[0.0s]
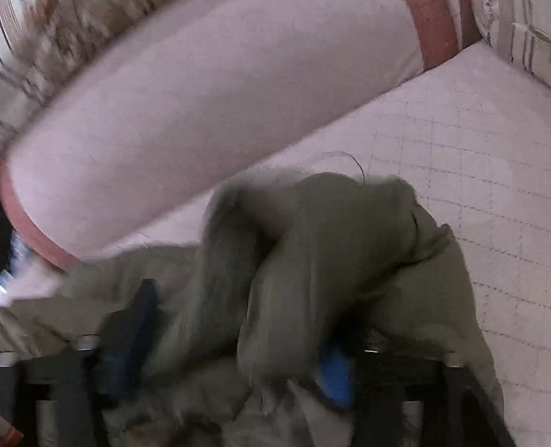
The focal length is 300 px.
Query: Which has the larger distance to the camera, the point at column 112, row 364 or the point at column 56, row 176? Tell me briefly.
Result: Looks like the point at column 56, row 176.
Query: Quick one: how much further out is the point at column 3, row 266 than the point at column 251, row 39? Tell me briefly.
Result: The point at column 3, row 266 is farther by 0.149 meters.
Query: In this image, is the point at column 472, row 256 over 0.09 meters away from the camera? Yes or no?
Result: Yes.
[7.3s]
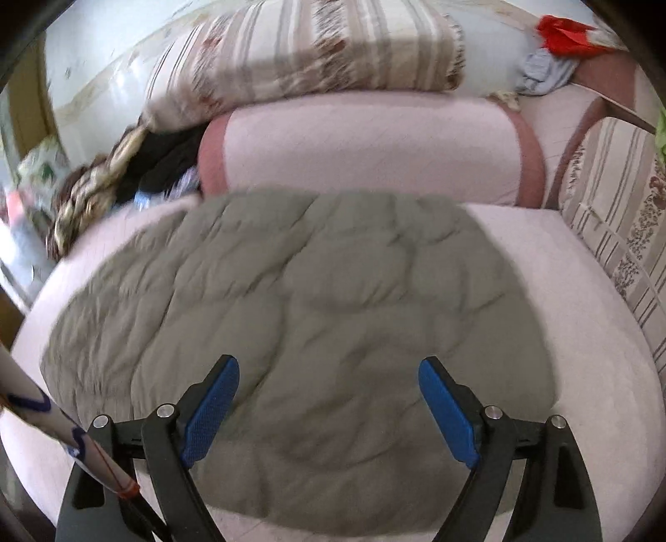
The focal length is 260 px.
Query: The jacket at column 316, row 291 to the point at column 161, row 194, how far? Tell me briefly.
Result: I'd say 0.619 meters.
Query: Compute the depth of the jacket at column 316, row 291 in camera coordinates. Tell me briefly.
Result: Around 0.171 meters.
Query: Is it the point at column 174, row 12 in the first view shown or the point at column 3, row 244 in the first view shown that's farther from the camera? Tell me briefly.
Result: It's the point at column 3, row 244 in the first view shown.
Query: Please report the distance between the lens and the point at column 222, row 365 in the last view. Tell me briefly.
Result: About 0.096 meters.
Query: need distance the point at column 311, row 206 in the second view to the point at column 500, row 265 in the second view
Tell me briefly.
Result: I'd say 0.189 meters.
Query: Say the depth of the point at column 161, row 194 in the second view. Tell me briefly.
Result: Looks like 0.535 meters.
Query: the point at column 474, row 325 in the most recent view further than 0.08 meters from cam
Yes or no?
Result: Yes.
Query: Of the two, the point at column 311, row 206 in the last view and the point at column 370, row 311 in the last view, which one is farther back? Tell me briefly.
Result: My answer is the point at column 311, row 206 in the last view.
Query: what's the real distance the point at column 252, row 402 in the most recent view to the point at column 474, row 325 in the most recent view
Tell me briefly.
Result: ~0.149 meters
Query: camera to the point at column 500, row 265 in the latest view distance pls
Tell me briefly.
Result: Maybe 0.188 meters.
